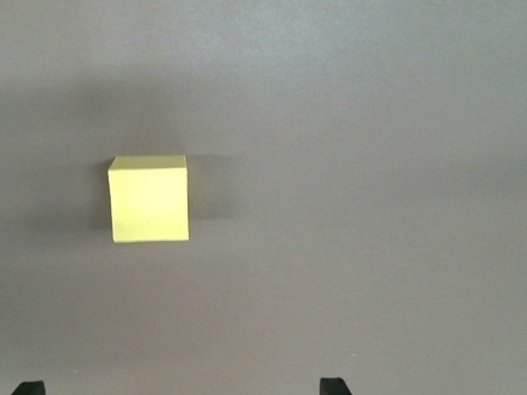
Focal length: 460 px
Query: Is the width of the yellow block at <148, 184> above 2.9 cm? Reply YES or NO.
Result: YES.
Query: Quick one: depth of the yellow block at <148, 184>, in centimetres? Round it.
Result: 36 cm.
